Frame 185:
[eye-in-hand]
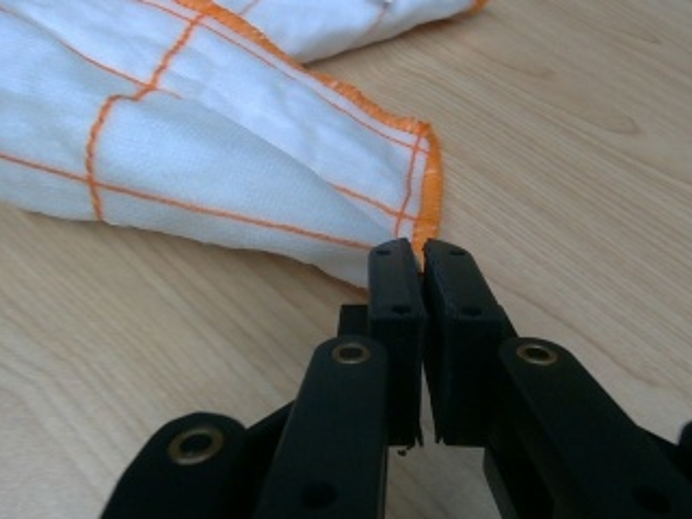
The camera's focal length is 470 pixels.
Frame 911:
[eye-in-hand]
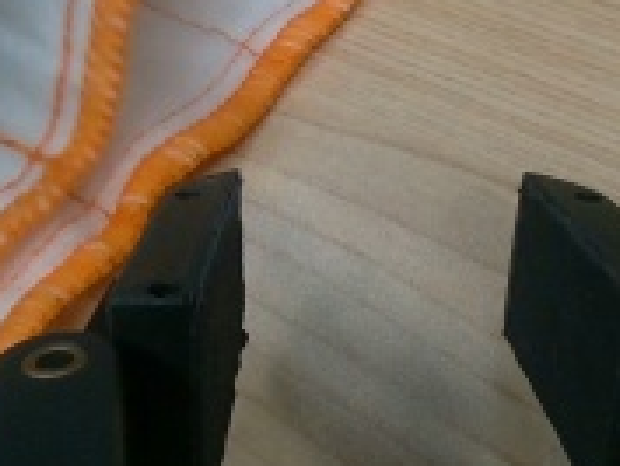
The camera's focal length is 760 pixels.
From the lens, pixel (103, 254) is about 125 mm away.
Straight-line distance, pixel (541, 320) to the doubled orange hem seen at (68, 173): 84 mm.
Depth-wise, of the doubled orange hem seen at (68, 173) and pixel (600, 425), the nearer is pixel (600, 425).
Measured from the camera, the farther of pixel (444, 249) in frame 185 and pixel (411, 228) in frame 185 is pixel (411, 228) in frame 185.
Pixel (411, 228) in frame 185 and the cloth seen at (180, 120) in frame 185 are 68 mm apart.
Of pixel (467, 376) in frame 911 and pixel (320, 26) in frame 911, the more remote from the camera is pixel (320, 26) in frame 911.
